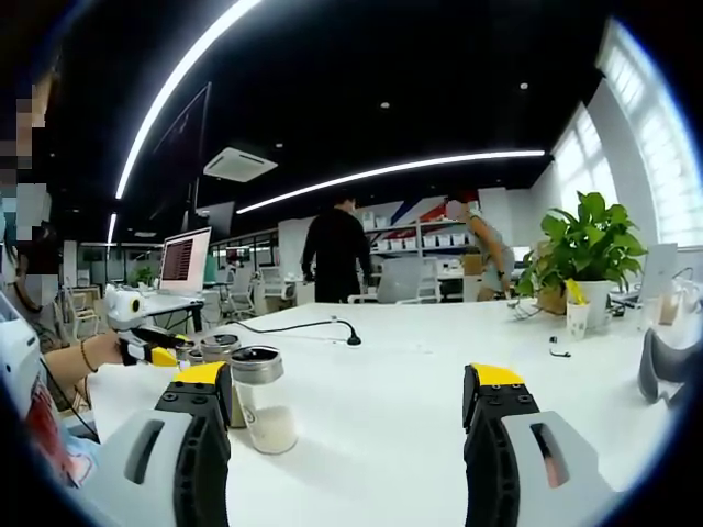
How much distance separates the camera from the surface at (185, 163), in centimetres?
56.0 cm
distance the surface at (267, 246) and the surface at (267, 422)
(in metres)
5.473 m
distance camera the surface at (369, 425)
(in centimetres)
24.2 cm
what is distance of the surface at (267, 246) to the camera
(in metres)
5.296 m
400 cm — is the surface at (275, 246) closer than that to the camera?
no
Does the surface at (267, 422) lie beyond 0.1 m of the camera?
yes
